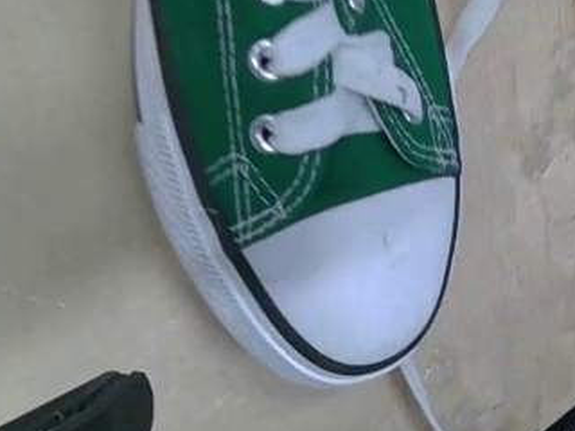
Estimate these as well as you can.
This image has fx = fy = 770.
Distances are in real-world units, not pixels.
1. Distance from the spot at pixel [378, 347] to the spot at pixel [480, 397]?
8.6 cm.
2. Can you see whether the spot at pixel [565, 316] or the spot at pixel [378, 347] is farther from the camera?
The spot at pixel [565, 316].
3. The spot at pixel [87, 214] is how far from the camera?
21.7 cm.
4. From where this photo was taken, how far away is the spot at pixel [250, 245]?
19.6 cm.
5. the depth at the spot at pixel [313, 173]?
19.2 cm.
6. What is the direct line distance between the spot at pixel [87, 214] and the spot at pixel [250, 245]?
4.9 cm.
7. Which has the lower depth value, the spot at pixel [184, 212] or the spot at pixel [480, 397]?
The spot at pixel [184, 212].
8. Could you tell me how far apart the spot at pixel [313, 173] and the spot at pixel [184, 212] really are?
3.5 cm.
